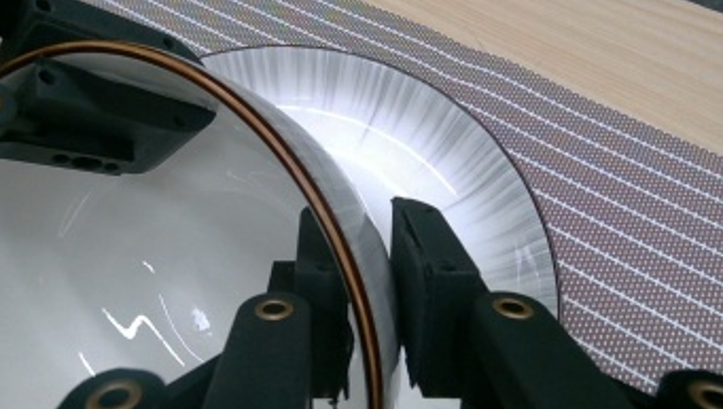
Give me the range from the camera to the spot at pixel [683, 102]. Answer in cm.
23.4 centimeters

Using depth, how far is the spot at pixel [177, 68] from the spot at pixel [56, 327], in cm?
9.3 centimeters

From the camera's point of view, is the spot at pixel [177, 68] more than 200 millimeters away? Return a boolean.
false

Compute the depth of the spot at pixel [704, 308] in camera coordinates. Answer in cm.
18.2 centimeters

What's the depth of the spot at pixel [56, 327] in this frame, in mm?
126 millimeters

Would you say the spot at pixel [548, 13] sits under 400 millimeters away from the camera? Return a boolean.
true

